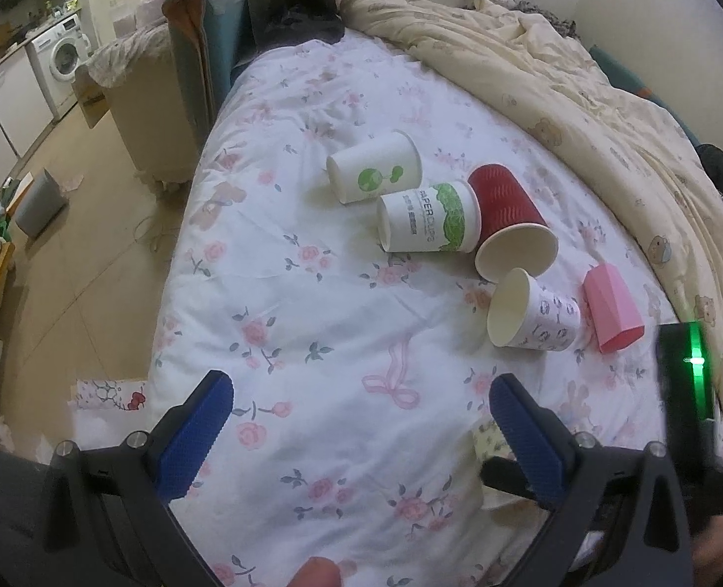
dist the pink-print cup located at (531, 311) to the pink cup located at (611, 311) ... 15.1 cm
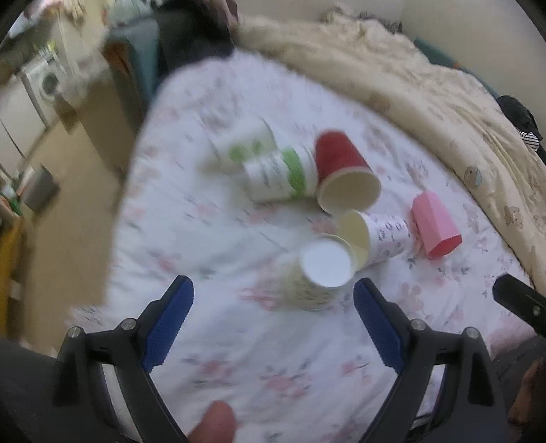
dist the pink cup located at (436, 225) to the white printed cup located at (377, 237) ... 12.7 cm
